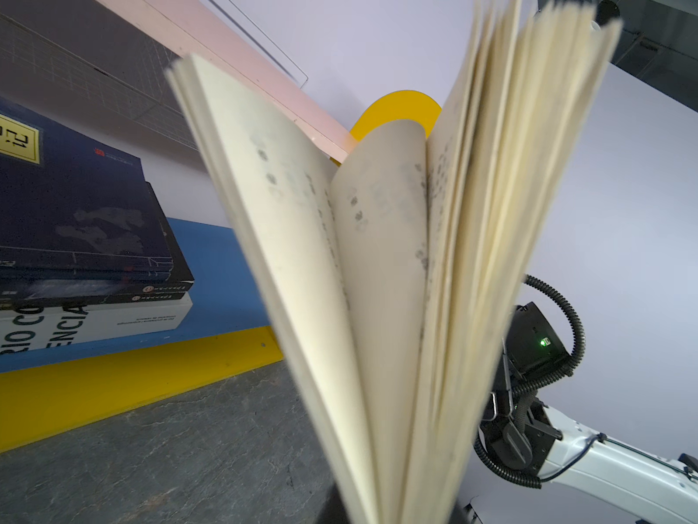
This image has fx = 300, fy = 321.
(1) need to line up on the navy book at (57, 210), how much each way
Report lengths in metres. Reply in plain English.
Solution: The lateral and vertical move bringing the gripper in line with the navy book at (57, 210) is 0.249 m to the left and 0.017 m up.
(2) What lateral offset separates the black-covered book at (101, 292) from the gripper's fingertips in metres? Reply in plain English.
Solution: In the left-right direction, the black-covered book at (101, 292) is displaced from the claw by 0.235 m to the left.
(3) how much left or right till im lined up with the blue board at (226, 309)
Report lengths in metres. Reply in plain English.
Solution: The horizontal offset in the image from the tool tip to the blue board at (226, 309) is 0.215 m to the left.
(4) How much farther forward along the tool axis is the navy book at (57, 210) than the fingertips in metres? Reply in plain English.
Solution: To be level with the navy book at (57, 210), the gripper must still advance 0.159 m.
